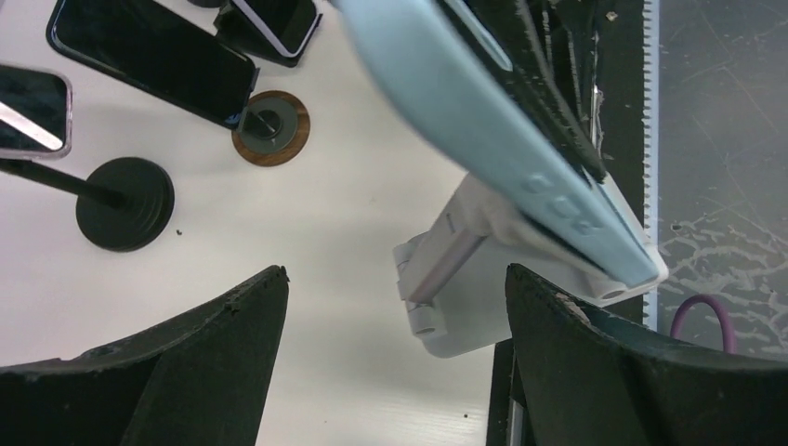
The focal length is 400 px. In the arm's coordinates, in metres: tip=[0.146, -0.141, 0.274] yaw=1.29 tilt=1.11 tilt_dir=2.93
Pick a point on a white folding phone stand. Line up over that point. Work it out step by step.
White folding phone stand: at (455, 297)
Where the gripper would land: (405, 281)
Error right in the picture ≈ 0.022 m
Error up in the picture ≈ -0.007 m
Picture right, in the arm's axes = (cos(yaw), sin(yaw)) = (cos(1.29), sin(1.29)) = (0.277, 0.961)
Picture up, in the arm's axes = (-sin(yaw), cos(yaw)) = (-0.961, 0.277)
Move = error right × picture right + error up × picture up = 0.022 × (0.277, 0.961) + (-0.007) × (-0.961, 0.277) = (0.013, 0.019) m
Target = tip + move = (0.146, -0.141) + (0.013, 0.019) = (0.159, -0.122) m
Distance to move = √(0.013² + 0.019²) = 0.023 m
Already lined up (within 0.02 m)? 0.023 ≥ 0.02, so no
